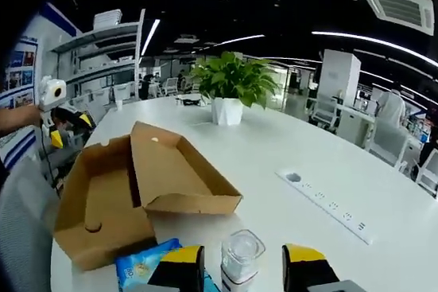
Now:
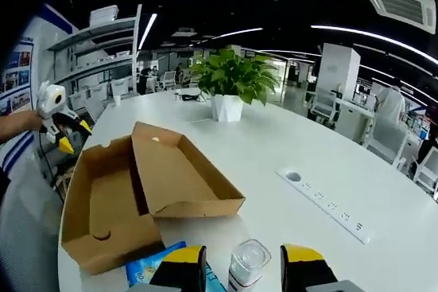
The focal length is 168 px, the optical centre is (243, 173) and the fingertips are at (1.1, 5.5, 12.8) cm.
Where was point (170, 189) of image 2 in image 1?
[167, 187]
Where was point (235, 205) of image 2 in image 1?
[232, 203]
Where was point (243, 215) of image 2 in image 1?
[240, 214]
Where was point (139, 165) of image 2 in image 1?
[136, 162]
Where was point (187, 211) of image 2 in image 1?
[181, 205]
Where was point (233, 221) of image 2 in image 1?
[231, 220]
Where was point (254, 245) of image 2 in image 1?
[247, 236]
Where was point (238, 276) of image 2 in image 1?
[230, 272]
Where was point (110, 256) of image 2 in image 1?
[102, 250]
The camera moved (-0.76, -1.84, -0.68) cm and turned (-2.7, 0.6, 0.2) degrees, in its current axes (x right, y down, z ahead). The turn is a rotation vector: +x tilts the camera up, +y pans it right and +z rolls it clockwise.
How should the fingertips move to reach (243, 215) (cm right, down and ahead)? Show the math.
Same point in image 1: (240, 214)
Lens distortion: small
Corrected for the turn = (240, 214) rotated by (2.7, -0.6, -0.2) degrees = (238, 206)
Disparity in y = 206 − 215 = -9 px, too small to triangulate
Depth by eye ≈ 31.6 cm
Right of the camera ≈ 0.0 cm
Down from the camera ≈ 8.1 cm
From the fingertips = (right, down, depth) − fingertips = (0.0, 8.1, 31.6) − (1.1, 5.5, 12.8) = (-1.1, 2.6, 18.8) cm
Would closing now pinch that exact spot? no
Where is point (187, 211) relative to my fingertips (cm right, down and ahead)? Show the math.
Same point in image 1: (181, 205)
Lens distortion: small
Corrected for the turn = (181, 205) rotated by (2.7, -0.6, -0.2) degrees = (180, 197)
Disparity in y = 197 − 211 = -14 px
Pixels from centre = 197 − 173 = 24 px
Depth = (focal length × move down − pixels from centre × move ahead) / disparity = (168 × (-1.84) − 24 × (-0.68)) / (-14) = (-309.12 − (-16.32)) / (-14) = -292.8 / (-14) = 20.9 cm
Right of the camera ≈ -7.4 cm
Down from the camera ≈ 5.0 cm
From the fingertips = (right, down, depth) − fingertips = (-7.4, 5.0, 20.9) − (1.1, 5.5, 12.8) = (-8.5, -0.5, 8.1) cm
Would closing now pinch that exact spot? no
